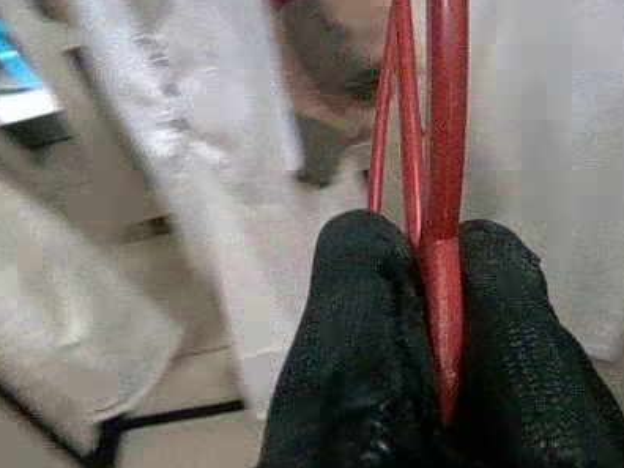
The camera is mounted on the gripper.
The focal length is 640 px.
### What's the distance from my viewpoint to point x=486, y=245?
77 millimetres

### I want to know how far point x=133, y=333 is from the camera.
513 millimetres

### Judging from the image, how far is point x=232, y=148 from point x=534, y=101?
221 millimetres

